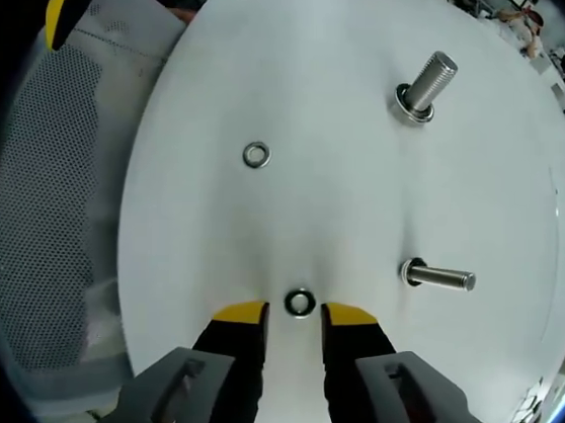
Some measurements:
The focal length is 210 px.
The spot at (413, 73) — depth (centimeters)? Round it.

15 centimeters

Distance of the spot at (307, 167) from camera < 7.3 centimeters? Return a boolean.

False

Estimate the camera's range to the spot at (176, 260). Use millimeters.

131 millimeters

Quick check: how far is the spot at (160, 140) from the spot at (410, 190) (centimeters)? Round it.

19 centimeters

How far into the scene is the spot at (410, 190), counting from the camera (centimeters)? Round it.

13 centimeters

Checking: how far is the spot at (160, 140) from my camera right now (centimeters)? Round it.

15 centimeters

